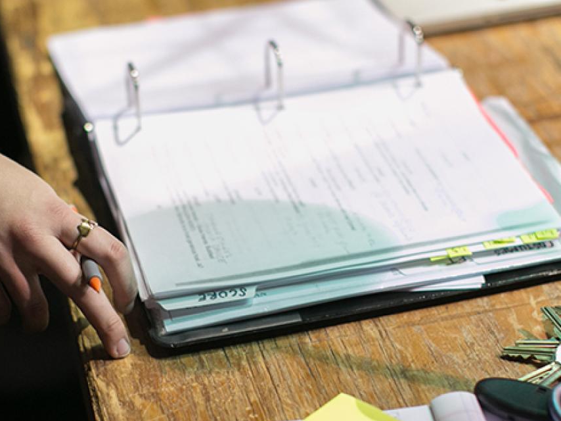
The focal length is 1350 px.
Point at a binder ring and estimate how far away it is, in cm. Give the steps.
Location: (130, 104)
Endpoints: (123, 144), (133, 64)
Size in pixels = √((133 - 123)² + (144 - 64)²) = 81 px
True size ≈ 5.4 cm
Depth = focal length · true size / size in pixels = 1350 · 5.4 / 81 = 90.0 cm
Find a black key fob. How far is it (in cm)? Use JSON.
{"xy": [517, 402], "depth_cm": 66.6}
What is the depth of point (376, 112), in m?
0.902
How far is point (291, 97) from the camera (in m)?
0.933
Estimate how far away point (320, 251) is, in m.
0.765
